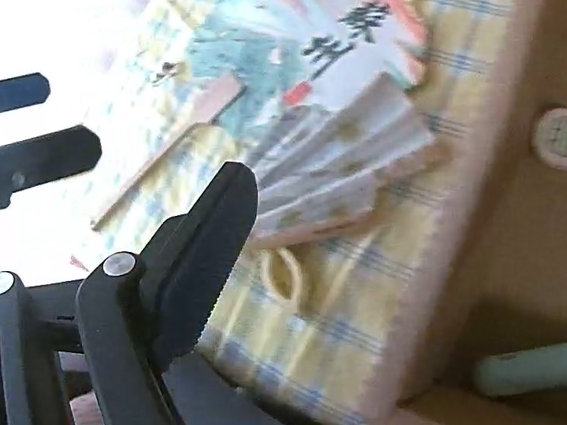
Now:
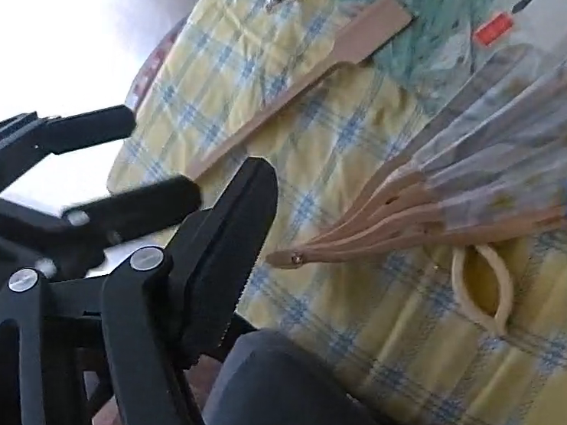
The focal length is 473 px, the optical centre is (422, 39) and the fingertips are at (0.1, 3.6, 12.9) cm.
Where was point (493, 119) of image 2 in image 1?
[285, 159]
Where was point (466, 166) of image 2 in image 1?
[269, 193]
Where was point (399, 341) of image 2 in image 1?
[237, 321]
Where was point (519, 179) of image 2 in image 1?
[302, 200]
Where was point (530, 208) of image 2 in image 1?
[311, 221]
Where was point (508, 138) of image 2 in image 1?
[296, 172]
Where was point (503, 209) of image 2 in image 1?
[293, 222]
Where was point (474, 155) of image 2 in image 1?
[274, 185]
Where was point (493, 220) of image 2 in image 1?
[286, 230]
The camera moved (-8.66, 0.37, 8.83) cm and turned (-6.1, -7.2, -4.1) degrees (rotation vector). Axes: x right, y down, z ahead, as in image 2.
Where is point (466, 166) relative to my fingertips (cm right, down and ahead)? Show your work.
In image 1: (269, 193)
Lens distortion: too large to triangulate
Depth by eye ≈ 20.6 cm
Right of the camera ≈ 2.0 cm
Down from the camera ≈ 5.7 cm
From the fingertips = (right, down, depth) - fingertips = (2.0, 5.7, 20.6) - (0.1, 3.6, 12.9) = (1.9, 2.1, 7.7) cm
Between the fingers? no
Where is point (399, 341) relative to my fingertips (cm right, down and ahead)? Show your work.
In image 1: (237, 321)
Lens distortion: too large to triangulate
Depth by eye ≈ 18.6 cm
Right of the camera ≈ -1.1 cm
Down from the camera ≈ 14.0 cm
From the fingertips = (right, down, depth) - fingertips = (-1.1, 14.0, 18.6) - (0.1, 3.6, 12.9) = (-1.2, 10.4, 5.7) cm
Between the fingers? no
